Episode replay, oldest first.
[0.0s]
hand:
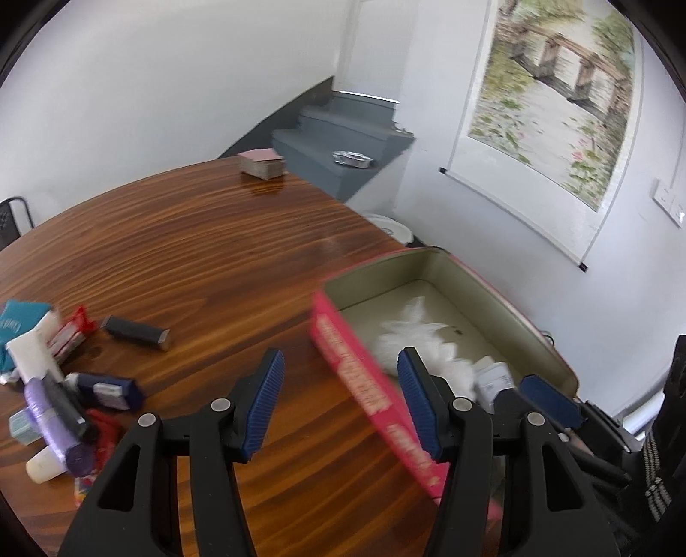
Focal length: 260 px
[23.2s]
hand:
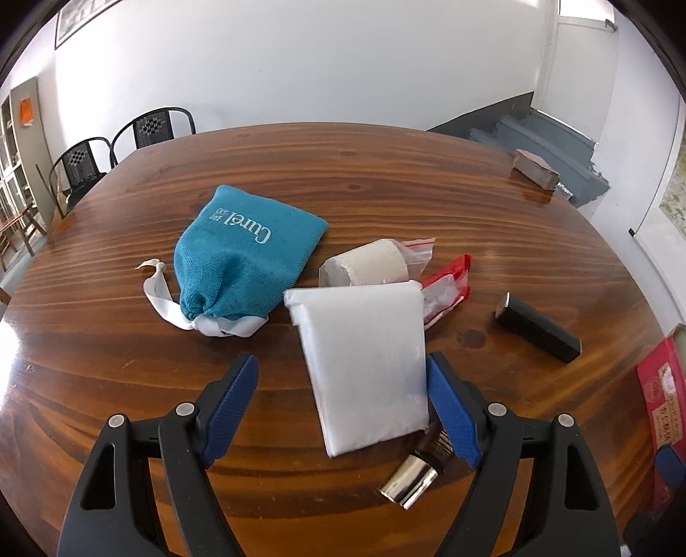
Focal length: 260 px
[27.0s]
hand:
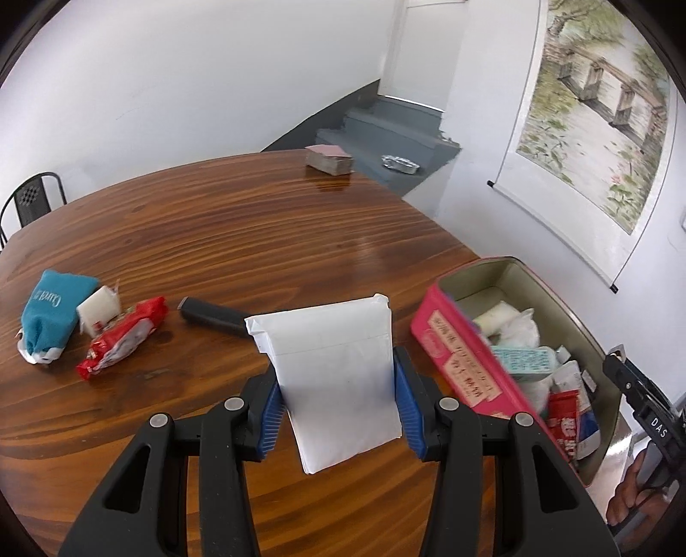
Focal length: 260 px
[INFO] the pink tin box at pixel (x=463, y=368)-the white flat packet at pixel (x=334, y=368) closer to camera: The white flat packet
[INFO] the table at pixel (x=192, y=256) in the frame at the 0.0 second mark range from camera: 31.5 cm
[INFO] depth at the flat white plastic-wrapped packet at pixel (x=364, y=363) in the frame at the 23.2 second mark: 10.4 cm
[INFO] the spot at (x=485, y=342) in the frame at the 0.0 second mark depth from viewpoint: 27.6 cm
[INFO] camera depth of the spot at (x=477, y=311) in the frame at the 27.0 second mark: 28.6 cm
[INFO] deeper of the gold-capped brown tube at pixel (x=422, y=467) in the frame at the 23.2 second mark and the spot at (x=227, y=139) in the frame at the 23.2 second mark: The spot at (x=227, y=139) in the frame at the 23.2 second mark
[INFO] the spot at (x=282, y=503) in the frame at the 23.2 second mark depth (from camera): 9.1 cm
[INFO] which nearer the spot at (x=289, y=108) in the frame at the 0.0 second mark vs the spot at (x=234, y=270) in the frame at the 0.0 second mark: The spot at (x=234, y=270) in the frame at the 0.0 second mark
